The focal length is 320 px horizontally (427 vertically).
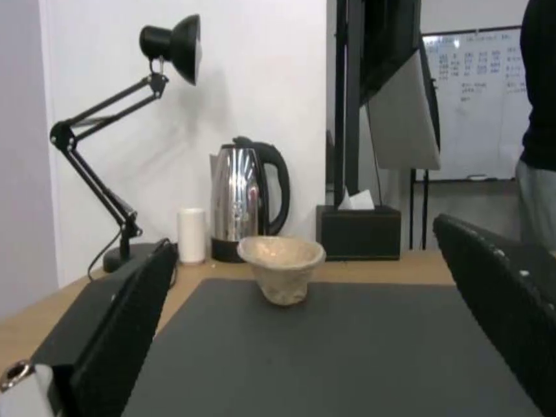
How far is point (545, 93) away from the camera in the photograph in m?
1.06

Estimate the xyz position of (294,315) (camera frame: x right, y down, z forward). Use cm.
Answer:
(2.6, 12.8, 50.5)

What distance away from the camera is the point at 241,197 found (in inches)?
29.97

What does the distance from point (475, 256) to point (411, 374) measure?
1.029 ft

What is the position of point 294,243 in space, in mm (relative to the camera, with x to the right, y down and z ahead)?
(33, 54, 649)

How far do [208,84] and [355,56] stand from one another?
442 mm

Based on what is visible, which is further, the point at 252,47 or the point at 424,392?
the point at 252,47

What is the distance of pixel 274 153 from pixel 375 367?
0.52 metres

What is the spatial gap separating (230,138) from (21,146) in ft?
1.89

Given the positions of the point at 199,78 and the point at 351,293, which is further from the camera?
the point at 199,78

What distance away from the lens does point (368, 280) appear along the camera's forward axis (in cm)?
65.4

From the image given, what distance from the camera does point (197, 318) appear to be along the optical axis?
0.49m

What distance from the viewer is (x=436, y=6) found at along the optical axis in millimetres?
2716

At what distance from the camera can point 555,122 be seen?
104.5 cm

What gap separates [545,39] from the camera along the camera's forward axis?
1.04 m

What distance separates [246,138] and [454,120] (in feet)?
8.02

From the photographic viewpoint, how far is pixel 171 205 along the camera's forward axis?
93.3cm

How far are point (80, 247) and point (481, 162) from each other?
290.2cm

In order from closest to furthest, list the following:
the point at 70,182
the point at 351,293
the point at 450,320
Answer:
the point at 450,320
the point at 351,293
the point at 70,182

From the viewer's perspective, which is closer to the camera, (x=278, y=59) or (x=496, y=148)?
(x=278, y=59)

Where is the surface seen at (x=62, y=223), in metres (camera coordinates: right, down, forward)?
(-0.661, 0.035, 0.951)

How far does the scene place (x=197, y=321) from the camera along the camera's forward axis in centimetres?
47.8

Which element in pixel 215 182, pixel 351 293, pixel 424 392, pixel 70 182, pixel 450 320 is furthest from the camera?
pixel 70 182
